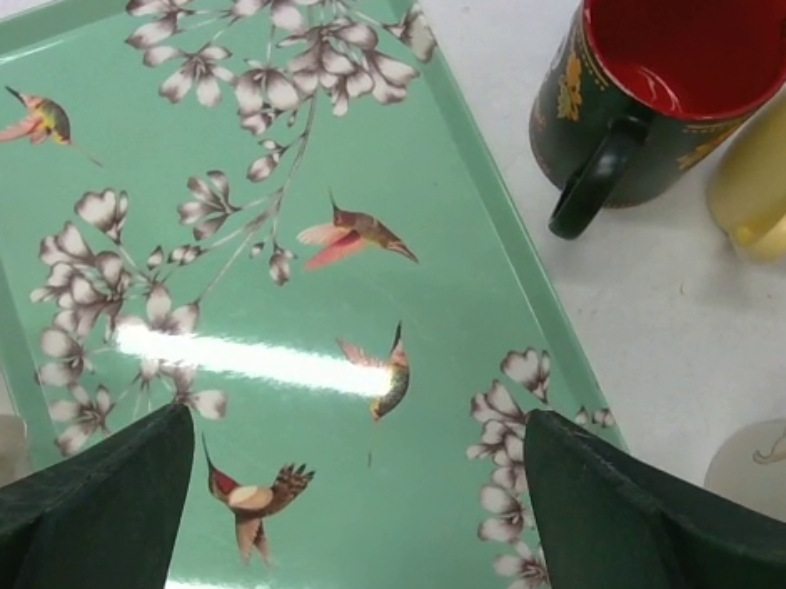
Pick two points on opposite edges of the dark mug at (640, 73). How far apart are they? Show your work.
Real size ≈ 9.8 cm
Edge pixels: (581, 5), (709, 152)
Size in pixels = √((709 - 581)² + (152 - 5)²) = 195 px
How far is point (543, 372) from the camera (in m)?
0.384
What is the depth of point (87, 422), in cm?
37.5
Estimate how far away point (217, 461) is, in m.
0.371
